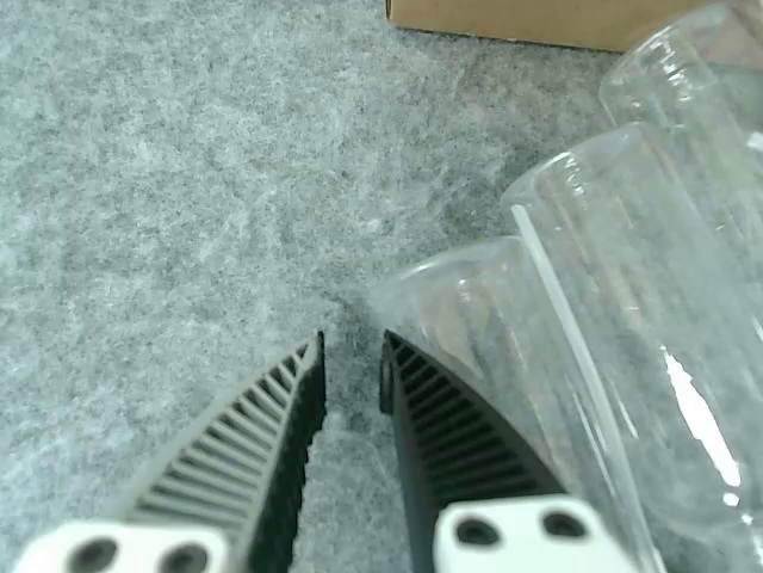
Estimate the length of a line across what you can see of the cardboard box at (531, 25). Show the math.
Real size ≈ 9.2 cm
Edge pixels: (397, 25), (662, 25)
Apparent size = 662 - 397 = 265 px
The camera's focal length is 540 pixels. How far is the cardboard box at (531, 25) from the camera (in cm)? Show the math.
Distance = focal length × real size / apparent size = 540 × 9.2 / 265 = 18.7 cm
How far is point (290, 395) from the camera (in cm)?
11.0
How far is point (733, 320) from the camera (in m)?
0.16
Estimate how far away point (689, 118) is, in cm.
18.4
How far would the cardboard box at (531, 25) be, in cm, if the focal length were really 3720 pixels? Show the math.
Distance = focal length × real size / apparent size = 3720 × 9.2 / 265 = 129.1 cm
